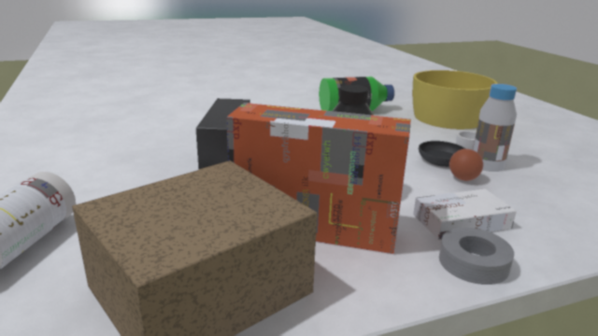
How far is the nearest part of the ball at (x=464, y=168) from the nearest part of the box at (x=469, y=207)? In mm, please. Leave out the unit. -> 48
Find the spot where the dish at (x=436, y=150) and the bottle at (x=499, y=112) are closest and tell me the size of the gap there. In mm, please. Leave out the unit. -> 5
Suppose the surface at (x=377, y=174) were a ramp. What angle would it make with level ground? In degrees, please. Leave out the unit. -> 90
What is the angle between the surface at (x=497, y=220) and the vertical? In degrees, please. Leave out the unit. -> 0
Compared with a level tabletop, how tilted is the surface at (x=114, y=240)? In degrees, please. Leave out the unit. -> 0
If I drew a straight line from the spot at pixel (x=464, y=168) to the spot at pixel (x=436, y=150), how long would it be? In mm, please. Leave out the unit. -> 103
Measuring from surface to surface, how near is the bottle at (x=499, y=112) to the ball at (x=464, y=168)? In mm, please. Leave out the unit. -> 25
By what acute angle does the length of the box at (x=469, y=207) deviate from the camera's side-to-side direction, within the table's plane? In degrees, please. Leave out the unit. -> 16
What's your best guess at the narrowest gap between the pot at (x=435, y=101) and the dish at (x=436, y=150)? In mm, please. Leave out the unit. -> 100
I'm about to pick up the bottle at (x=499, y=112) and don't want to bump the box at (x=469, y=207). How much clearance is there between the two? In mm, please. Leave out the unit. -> 102
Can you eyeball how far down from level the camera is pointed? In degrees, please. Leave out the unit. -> 25
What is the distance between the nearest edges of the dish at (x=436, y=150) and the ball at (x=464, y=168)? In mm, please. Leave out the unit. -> 7
